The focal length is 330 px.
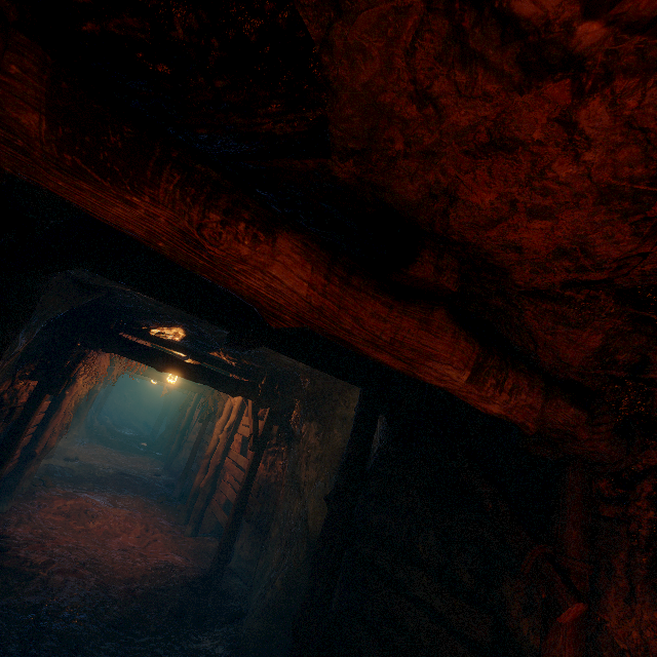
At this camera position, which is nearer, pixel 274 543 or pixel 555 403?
pixel 555 403

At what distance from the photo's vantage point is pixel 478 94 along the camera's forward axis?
1174 millimetres

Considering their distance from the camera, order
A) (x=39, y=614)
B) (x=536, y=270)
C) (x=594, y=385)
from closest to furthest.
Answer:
(x=536, y=270) < (x=594, y=385) < (x=39, y=614)

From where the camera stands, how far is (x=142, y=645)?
461cm

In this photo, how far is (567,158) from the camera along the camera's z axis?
1308 mm

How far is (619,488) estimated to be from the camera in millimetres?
2322

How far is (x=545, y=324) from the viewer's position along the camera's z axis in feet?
6.86

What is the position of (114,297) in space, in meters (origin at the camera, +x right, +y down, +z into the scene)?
(-3.75, -0.55, 5.75)

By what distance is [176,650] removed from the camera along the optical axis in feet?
15.1

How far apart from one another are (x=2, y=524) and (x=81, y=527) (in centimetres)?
140

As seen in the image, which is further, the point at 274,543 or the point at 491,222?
the point at 274,543

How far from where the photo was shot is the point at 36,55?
31.6 inches

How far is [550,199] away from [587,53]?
22.0 inches

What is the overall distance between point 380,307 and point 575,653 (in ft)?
8.66

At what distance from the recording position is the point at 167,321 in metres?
6.32

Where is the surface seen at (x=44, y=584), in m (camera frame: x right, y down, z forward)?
(-4.39, 3.96, 5.08)

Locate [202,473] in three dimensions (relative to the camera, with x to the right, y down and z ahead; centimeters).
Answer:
(-386, 446, 1009)

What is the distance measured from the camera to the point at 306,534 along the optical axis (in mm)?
5426

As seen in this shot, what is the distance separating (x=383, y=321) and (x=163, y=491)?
1389cm

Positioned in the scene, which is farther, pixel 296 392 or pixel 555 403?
pixel 296 392

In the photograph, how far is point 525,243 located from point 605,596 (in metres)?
2.62

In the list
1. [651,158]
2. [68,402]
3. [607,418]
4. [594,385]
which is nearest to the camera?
[651,158]

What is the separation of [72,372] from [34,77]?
6.92 metres
